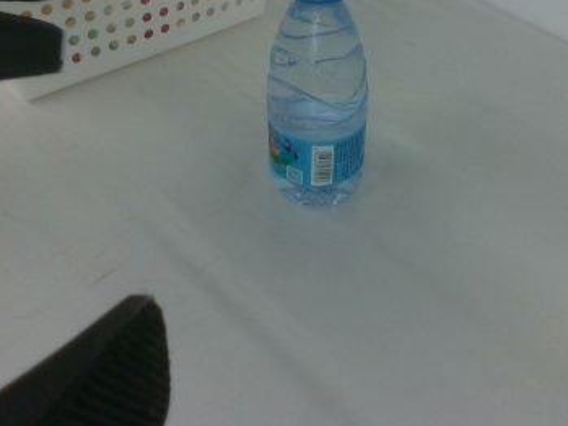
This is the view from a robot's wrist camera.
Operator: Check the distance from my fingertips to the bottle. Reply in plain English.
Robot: Looks like 12.7 in.
